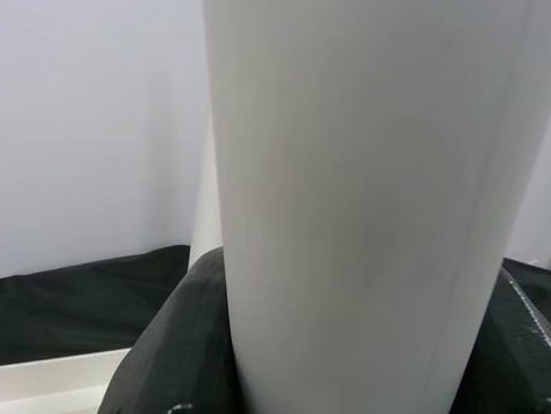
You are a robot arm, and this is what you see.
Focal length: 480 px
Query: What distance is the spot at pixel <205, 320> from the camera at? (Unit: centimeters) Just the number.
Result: 6.4
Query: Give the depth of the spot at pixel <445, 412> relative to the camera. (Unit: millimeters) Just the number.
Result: 63
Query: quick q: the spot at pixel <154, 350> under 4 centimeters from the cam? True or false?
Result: False
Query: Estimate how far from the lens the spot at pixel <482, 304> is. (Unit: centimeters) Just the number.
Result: 5.7
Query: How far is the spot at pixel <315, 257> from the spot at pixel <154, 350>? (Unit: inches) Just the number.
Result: 1.0
